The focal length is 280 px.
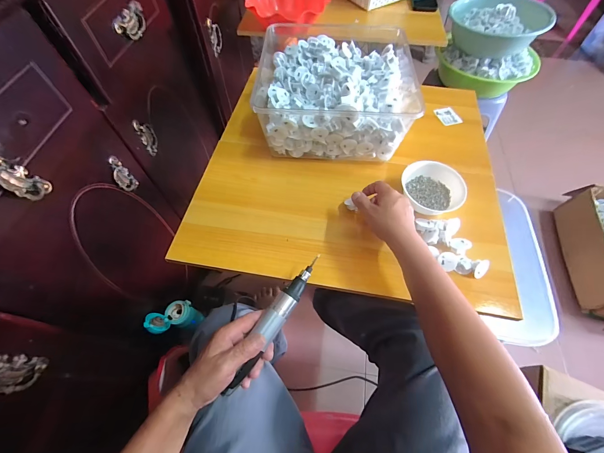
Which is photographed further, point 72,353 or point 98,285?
point 98,285

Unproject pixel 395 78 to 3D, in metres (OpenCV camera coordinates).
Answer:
(0.192, -0.303, 0.576)

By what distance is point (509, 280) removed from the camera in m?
0.466

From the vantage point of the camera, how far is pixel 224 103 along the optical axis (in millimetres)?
879

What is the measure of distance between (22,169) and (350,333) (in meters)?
0.615

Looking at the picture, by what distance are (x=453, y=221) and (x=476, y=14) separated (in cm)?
77.2

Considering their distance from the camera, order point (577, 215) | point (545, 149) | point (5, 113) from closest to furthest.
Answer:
point (5, 113) < point (577, 215) < point (545, 149)

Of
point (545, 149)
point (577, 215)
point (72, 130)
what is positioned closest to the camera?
point (72, 130)

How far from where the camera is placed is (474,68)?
88.4cm

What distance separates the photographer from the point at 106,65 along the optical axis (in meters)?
0.473

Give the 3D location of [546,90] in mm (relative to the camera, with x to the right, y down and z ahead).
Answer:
(1290, -718, 1487)

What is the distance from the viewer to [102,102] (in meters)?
0.491

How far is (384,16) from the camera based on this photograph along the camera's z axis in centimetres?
82.4

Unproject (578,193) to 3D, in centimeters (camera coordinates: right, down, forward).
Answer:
(93.7, -11.1, 95.3)

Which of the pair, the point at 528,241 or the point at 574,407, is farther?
the point at 528,241

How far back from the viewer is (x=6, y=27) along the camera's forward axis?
1.057ft

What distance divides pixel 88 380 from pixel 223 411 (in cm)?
26.9

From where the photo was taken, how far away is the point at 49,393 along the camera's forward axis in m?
0.414

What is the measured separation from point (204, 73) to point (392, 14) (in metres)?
0.574

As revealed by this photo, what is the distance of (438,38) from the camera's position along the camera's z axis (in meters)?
0.755

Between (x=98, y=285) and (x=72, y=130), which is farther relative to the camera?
(x=98, y=285)

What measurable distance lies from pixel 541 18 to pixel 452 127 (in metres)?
0.504

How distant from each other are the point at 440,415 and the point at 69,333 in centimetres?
57.6
